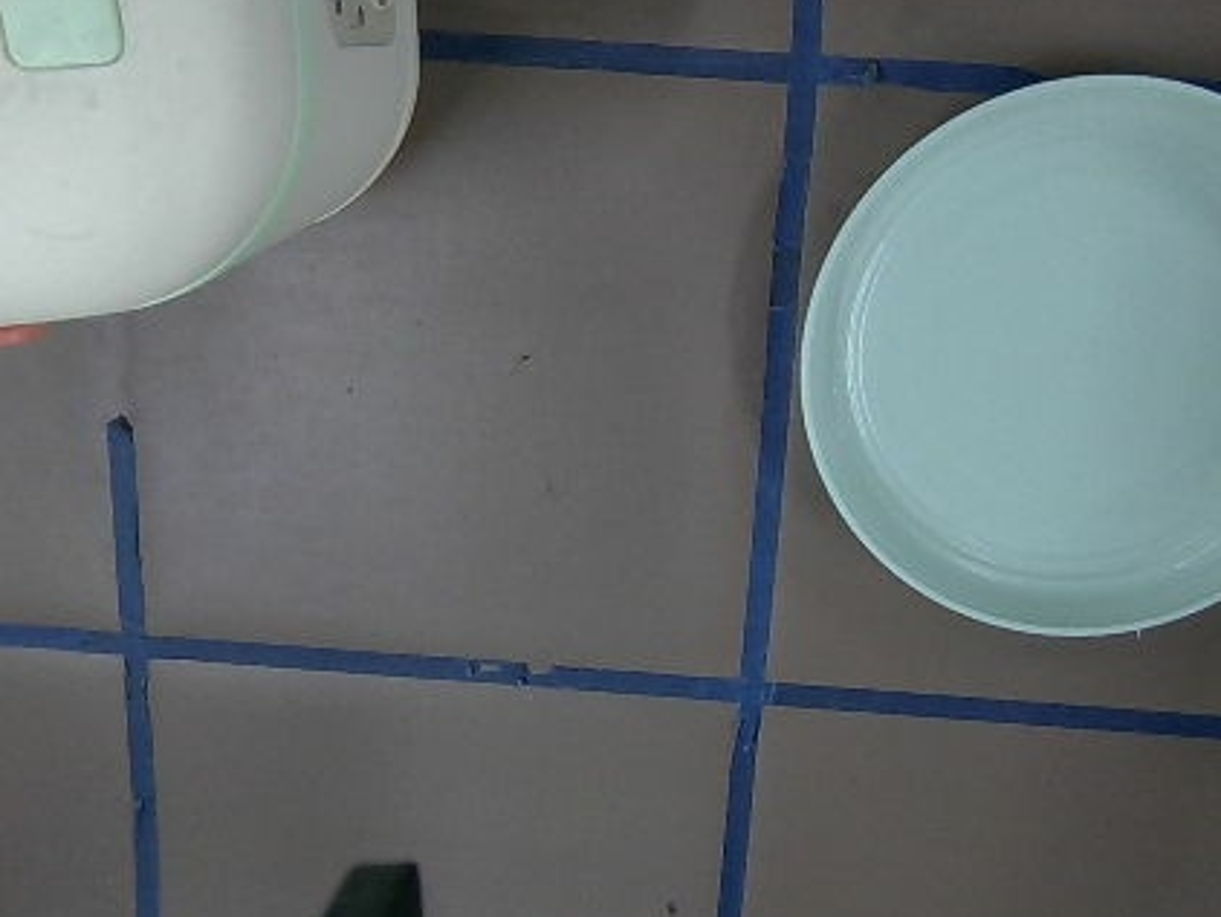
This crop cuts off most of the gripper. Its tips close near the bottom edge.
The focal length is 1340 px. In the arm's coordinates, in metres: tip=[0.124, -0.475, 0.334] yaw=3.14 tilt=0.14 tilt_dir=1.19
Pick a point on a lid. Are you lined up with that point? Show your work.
Lid: at (44, 73)
Where the gripper would land: (804, 367)
Offset right in the image ≈ -0.165 m
Offset up in the image ≈ 0.101 m
Image right, in the arm's axes = (cos(yaw), sin(yaw)) = (cos(3.14), sin(3.14)) = (-1.000, 0.002)
Image up, in the arm's axes = (-sin(yaw), cos(yaw)) = (-0.002, -1.000)
Move = offset right × image right + offset up × image up = -0.165 × (-1.000, 0.002) + 0.101 × (-0.002, -1.000) = (0.165, -0.101) m
Target = tip + move = (0.124, -0.475) + (0.165, -0.101) = (0.289, -0.576) m
Length of the move = √(0.165² + (-0.101)²) = 0.193 m
Lined up (within 0.02 m)? 0.193 ≥ 0.02, so no
